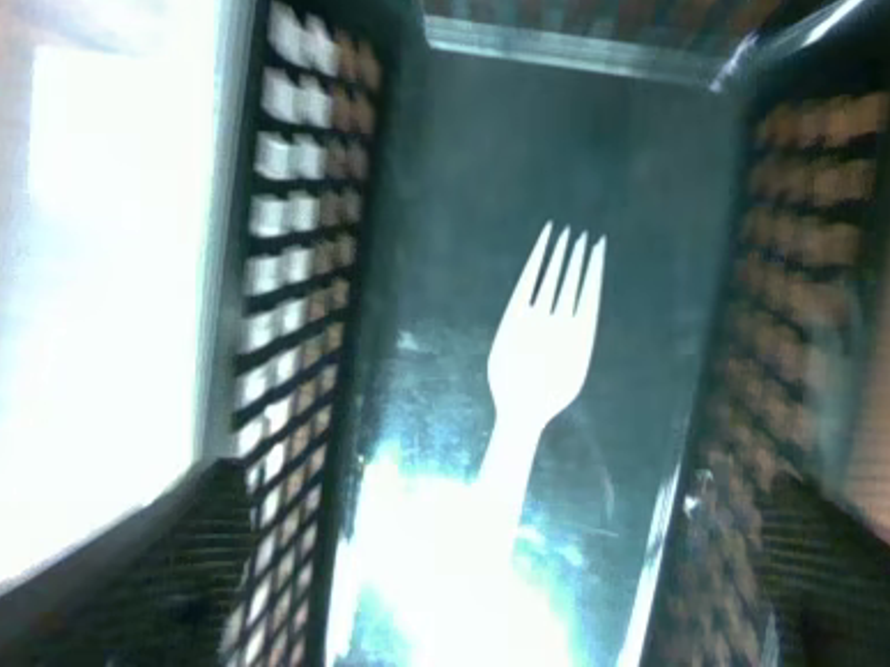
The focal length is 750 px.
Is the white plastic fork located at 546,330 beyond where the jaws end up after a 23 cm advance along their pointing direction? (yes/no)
no
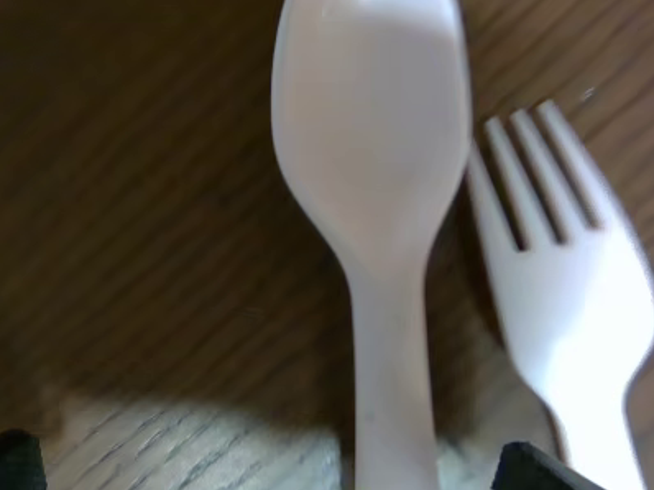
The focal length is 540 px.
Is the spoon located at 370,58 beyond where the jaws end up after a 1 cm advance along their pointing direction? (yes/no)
yes
